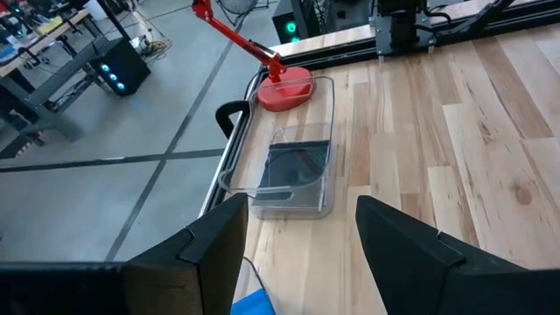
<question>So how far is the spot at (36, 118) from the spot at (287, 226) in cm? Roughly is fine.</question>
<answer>Around 377cm</answer>
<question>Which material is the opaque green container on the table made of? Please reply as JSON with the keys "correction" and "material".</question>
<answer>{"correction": "The container on the table is transparent, not opaque green.", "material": "clear plastic"}</answer>
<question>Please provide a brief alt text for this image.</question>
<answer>Robot gripper above a wooden workbench</answer>
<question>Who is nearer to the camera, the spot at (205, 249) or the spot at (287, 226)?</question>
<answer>The spot at (205, 249)</answer>
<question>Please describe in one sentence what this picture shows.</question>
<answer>The picture shows a wooden tabletop with a clear plastic container holding a dark flat item, a red lamp behind it, and black gripper fingers in the foreground.</answer>
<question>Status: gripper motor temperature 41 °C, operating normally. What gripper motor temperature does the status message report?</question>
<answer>The reported gripper motor temperature is 41 °C.</answer>
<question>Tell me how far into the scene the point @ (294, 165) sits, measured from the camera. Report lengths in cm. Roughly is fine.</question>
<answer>Around 53cm</answer>
